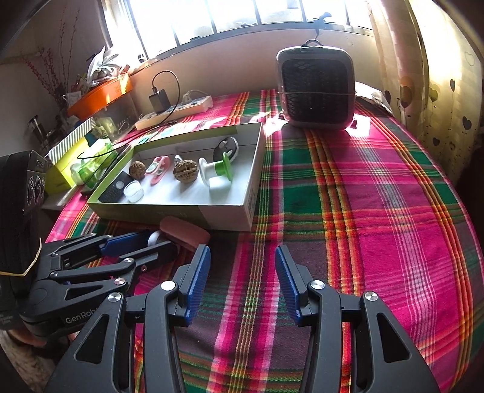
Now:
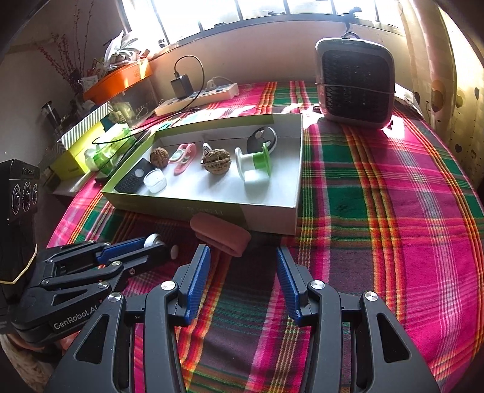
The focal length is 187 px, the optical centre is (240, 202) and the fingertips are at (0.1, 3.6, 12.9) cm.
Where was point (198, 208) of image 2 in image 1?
[167, 212]
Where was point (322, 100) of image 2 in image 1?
[284, 107]
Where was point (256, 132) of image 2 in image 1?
[220, 143]
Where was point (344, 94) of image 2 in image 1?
[304, 100]
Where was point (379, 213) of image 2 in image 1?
[334, 207]
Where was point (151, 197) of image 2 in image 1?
[131, 205]
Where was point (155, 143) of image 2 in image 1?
[133, 157]
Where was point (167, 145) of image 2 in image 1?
[144, 158]
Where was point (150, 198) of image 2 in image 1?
[130, 206]
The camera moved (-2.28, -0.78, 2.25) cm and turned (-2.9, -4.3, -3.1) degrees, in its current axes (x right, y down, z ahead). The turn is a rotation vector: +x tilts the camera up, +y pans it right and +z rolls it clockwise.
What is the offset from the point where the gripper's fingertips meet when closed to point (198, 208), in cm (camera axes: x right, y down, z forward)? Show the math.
Match in image 1: (167, 212)
Lens distortion: too large to triangulate
Estimated depth: about 14.6 cm
Right of the camera = (x - centre x) * depth / focal length = (198 - 240) * 14.6 / 187 = -3.3 cm
Down from the camera = (y - centre y) * depth / focal length = (208 - 202) * 14.6 / 187 = 0.5 cm
From the fingertips = (right, down, depth) - fingertips = (-3.3, 0.5, 14.6) - (0.1, 3.6, 12.9) = (-3.4, -3.1, 1.7) cm
If I closed now, would that point be between the fingertips? no
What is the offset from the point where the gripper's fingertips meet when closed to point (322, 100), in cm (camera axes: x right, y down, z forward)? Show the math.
Match in image 1: (284, 107)
Lens distortion: too large to triangulate
Estimated depth: about 22.0 cm
Right of the camera: about 11.7 cm
Down from the camera: about -14.8 cm
From the fingertips = (right, down, depth) - fingertips = (11.7, -14.8, 22.0) - (0.1, 3.6, 12.9) = (11.6, -18.4, 9.1) cm
If I closed now, would that point be between the fingertips? no
